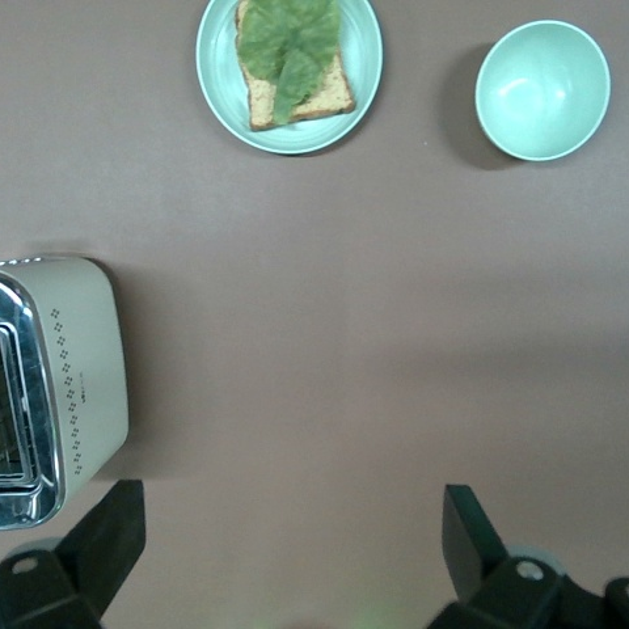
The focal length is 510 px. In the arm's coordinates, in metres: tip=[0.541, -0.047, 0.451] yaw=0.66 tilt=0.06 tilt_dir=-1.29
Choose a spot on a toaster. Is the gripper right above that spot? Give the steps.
Toaster: pixel (26, 334)
Going straight down, the gripper lands at: (327, 315)
Offset right in the image ≈ -0.259 m
Offset up in the image ≈ 0.014 m, after correcting for the viewing angle (in raw pixels, the point is below the landing spot)
Image right, in the arm's axes = (cos(yaw), sin(yaw)) = (cos(0.66), sin(0.66)) = (0.790, 0.613)
Image up, in the arm's axes = (-sin(yaw), cos(yaw)) = (-0.613, 0.790)
Move = offset right · image right + offset up · image up = -0.259 · (0.790, 0.613) + 0.014 · (-0.613, 0.790) = (-0.213, -0.148) m
Target = tip + move = (0.541, -0.047) + (-0.213, -0.148) = (0.328, -0.195) m
Distance to move = √((-0.213)² + (-0.148)²) = 0.259 m
Lined up (within 0.02 m)? 0.259 ≥ 0.02, so no
